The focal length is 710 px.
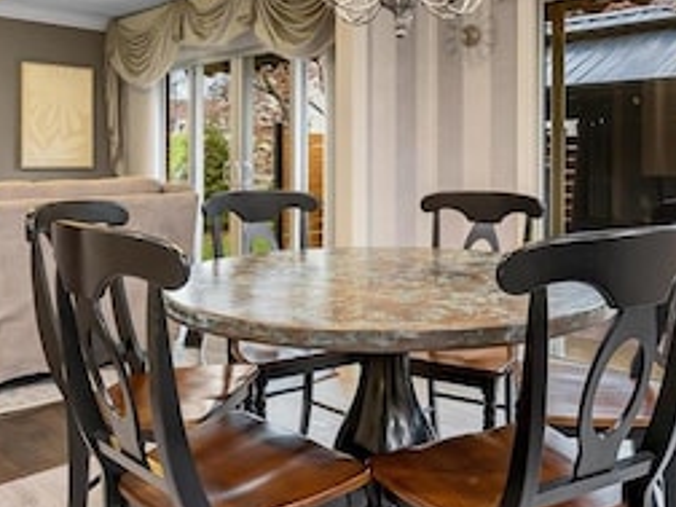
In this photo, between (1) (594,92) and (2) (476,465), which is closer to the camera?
(2) (476,465)

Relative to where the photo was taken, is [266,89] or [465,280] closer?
[465,280]

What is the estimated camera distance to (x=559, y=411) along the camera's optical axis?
171 cm

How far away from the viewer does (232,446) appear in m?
1.51

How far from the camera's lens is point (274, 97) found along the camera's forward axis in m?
5.49

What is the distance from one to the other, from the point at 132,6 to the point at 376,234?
3.69 meters

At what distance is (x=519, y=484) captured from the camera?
3.80 feet

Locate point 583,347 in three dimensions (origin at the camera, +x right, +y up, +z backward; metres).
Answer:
(1.28, -0.48, -3.72)

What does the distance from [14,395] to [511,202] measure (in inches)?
94.4

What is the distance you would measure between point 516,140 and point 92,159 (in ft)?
14.7

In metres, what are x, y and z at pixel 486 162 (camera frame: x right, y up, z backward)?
(0.78, 0.48, -3.66)

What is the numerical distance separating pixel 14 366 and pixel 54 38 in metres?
4.00

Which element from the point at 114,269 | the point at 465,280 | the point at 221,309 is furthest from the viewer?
the point at 465,280

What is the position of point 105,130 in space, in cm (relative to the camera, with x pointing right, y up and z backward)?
(-218, 118, -671)

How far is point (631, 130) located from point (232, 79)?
333 cm

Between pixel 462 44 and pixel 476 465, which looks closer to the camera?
pixel 476 465

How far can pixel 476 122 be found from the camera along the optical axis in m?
3.69

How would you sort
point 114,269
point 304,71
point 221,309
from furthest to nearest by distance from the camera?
point 304,71, point 221,309, point 114,269

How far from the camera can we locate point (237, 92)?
5.62m

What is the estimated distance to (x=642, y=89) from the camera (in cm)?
331

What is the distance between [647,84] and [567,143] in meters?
0.48

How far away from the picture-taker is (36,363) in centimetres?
346

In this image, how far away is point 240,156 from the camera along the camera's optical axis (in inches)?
221
